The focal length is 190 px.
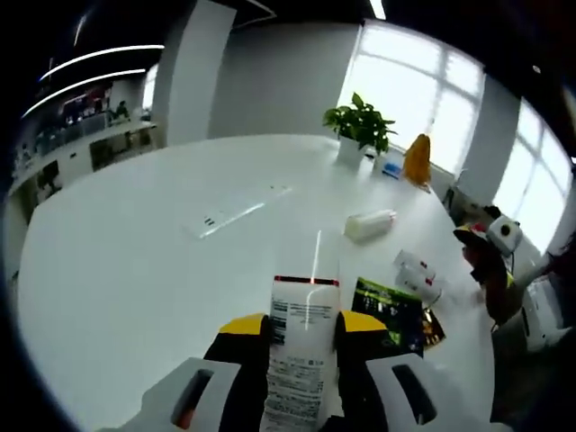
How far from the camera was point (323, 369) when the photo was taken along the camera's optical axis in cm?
8.9

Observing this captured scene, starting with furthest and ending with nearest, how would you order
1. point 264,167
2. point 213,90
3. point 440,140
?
1. point 213,90
2. point 440,140
3. point 264,167

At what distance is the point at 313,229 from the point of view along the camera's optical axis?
13.94 inches

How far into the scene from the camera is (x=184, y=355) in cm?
12.9

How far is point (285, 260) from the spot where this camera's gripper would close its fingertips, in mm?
147

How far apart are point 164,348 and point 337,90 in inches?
108.38

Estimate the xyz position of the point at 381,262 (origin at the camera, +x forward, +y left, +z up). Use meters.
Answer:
(0.314, -0.148, -0.063)

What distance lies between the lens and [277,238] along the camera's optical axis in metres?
0.31

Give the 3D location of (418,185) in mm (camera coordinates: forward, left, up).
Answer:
(1053, -795, 272)

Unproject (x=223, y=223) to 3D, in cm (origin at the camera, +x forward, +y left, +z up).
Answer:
(30.8, 12.6, 0.6)

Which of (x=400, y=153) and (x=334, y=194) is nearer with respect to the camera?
(x=334, y=194)

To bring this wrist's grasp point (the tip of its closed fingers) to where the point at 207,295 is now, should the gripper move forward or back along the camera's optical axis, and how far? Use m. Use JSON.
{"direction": "forward", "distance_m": 0.070}

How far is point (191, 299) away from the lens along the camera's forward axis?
0.18 meters

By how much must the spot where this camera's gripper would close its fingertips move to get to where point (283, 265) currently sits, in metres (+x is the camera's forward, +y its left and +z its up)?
(0.137, 0.017, -0.003)

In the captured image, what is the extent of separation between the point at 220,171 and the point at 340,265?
0.41 meters

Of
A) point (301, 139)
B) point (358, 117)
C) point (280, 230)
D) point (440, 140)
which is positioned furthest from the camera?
point (440, 140)

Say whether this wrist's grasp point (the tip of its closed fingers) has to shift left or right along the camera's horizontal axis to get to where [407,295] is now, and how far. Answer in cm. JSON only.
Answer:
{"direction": "right", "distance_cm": 17.3}

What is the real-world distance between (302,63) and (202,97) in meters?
1.50

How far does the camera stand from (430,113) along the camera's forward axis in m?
1.61

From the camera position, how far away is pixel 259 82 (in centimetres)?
237.4

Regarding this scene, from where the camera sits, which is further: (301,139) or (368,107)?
(301,139)

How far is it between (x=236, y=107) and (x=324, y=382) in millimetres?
3640

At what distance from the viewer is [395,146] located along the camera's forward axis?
200.3 cm

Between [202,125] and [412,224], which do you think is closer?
[412,224]

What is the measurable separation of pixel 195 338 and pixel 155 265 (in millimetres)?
119

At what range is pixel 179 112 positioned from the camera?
1.80 metres

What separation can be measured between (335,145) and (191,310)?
1563 millimetres
